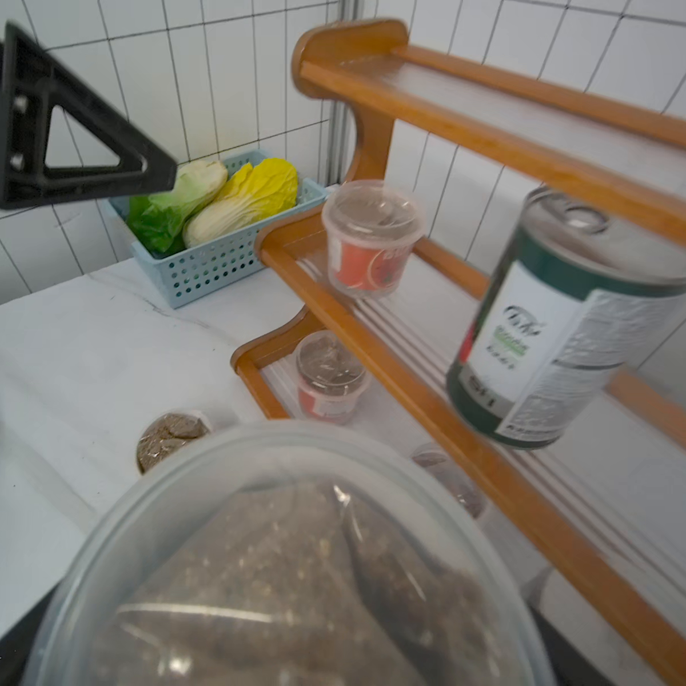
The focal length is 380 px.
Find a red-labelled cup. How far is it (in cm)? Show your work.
Pixel: (373, 220)
Opposite edges: (327, 243), (424, 232)
Apparent span = √((424 − 327)² + (243 − 232)²) = 98 px
True span ≈ 7.3 cm
Distance from the camera = focal length × true span / apparent span = 380 × 7.3 / 98 = 28.3 cm
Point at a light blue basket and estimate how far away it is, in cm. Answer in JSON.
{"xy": [193, 272], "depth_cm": 53.8}
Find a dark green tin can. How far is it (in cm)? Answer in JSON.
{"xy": [590, 282], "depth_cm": 15.9}
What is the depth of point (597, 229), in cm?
16.9
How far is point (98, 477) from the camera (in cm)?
39.7
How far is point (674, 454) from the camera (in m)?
0.237
